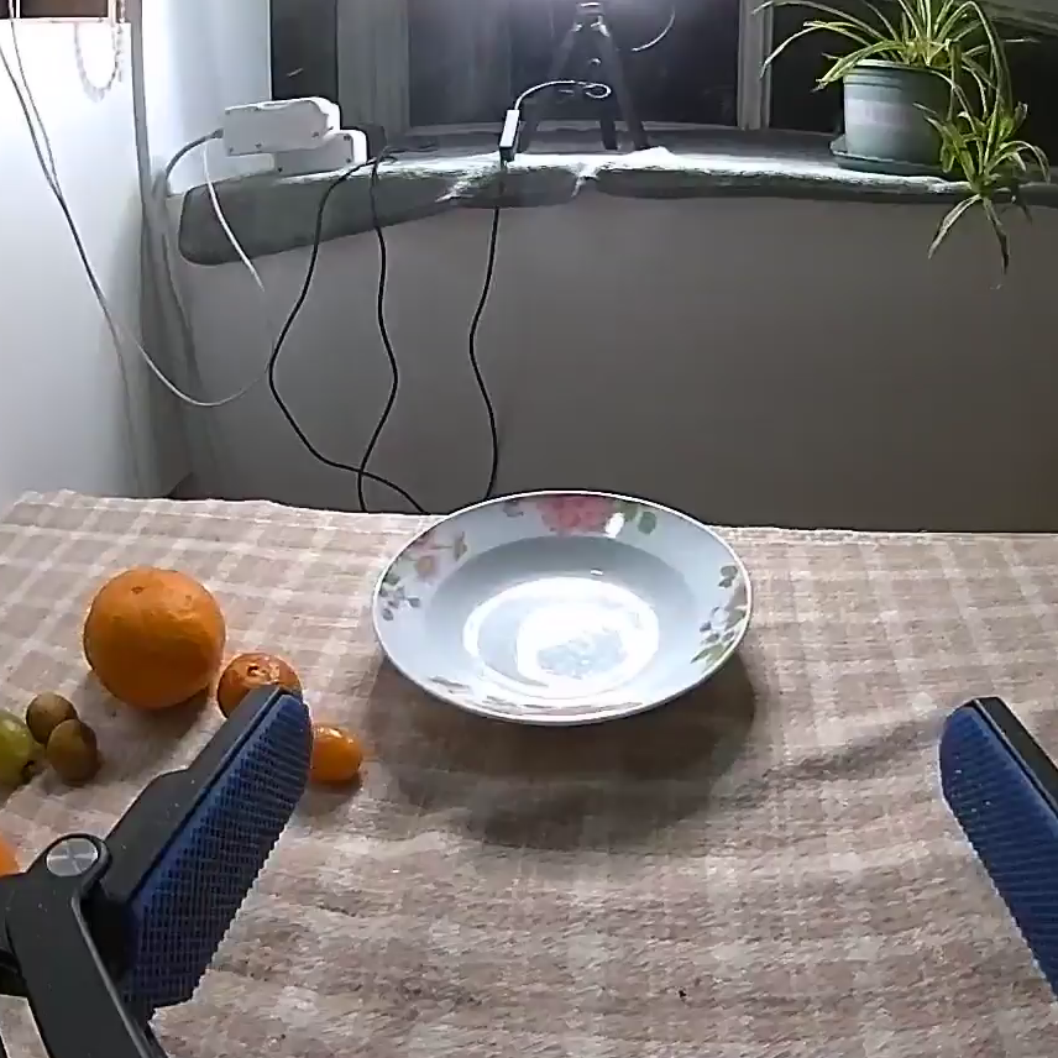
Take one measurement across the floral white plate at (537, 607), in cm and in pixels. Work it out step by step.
Real size ≈ 18.4 cm
Edges: (375, 609), (749, 609)
Size in the image = 749 - 375 = 374 px
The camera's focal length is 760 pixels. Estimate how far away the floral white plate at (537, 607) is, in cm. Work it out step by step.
Depth = focal length · real size / size in the image = 760 · 18.4 / 374 = 37.4 cm
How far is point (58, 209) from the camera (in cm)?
52.4
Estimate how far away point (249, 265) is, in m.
0.664
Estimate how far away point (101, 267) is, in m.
0.600
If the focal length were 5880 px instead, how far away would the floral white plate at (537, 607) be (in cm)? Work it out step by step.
Depth = focal length · real size / size in the image = 5880 · 18.4 / 374 = 289.3 cm
